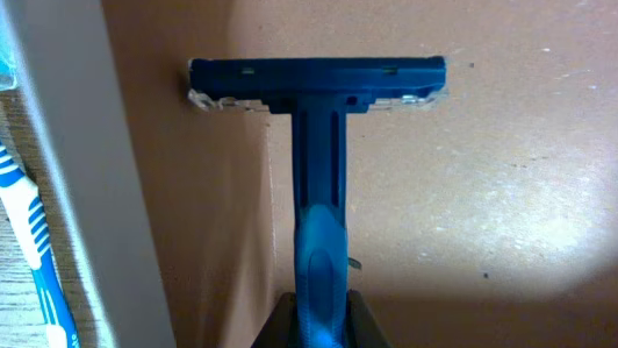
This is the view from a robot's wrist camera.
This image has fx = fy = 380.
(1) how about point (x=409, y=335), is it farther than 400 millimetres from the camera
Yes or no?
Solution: no
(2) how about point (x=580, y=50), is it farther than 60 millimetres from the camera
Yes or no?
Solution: yes
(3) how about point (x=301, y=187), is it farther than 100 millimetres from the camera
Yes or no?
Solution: no
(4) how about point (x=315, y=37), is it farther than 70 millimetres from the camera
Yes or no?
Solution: yes
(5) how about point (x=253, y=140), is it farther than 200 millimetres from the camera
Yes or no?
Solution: no
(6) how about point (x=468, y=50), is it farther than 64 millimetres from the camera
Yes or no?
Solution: yes
